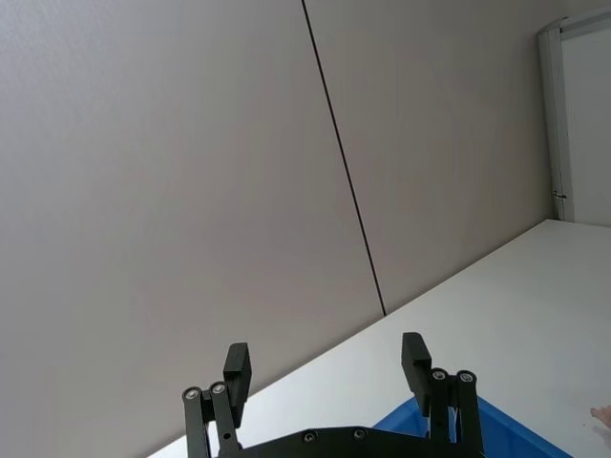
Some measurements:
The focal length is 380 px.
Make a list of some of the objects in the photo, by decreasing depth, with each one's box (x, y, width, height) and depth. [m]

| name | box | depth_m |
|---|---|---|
| white framed board | [538, 8, 73, 218] | 0.607 |
| blue plastic bin | [374, 398, 196, 60] | 0.298 |

